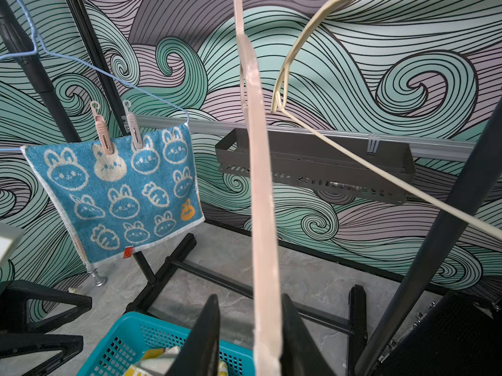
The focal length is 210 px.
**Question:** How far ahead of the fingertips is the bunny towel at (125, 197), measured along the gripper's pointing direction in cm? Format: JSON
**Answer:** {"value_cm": 27.8}

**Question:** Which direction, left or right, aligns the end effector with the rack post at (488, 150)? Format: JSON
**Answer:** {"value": "right"}

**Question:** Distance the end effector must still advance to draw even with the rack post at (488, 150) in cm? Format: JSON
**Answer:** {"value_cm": 9.2}

